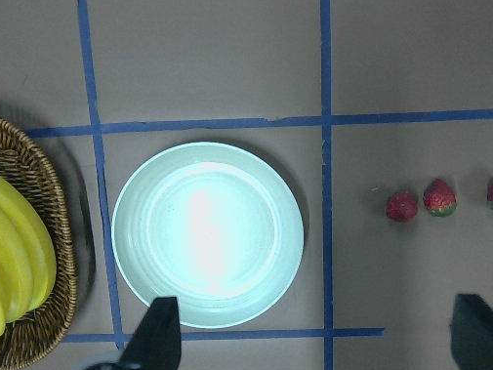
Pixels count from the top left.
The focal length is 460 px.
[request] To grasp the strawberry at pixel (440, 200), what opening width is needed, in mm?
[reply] 34
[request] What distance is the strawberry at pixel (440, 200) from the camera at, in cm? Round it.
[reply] 45
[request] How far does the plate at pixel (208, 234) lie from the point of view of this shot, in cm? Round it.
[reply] 49
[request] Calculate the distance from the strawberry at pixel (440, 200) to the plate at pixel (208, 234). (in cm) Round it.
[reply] 24
